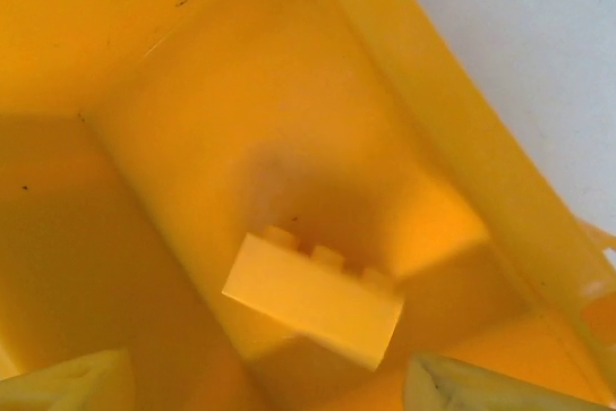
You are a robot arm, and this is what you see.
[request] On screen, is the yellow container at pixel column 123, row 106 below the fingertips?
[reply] no
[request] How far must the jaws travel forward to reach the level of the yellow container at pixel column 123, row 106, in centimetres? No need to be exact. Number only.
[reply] 10
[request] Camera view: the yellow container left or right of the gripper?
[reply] left
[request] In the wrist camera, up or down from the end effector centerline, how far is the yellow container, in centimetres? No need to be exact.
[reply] up: 3
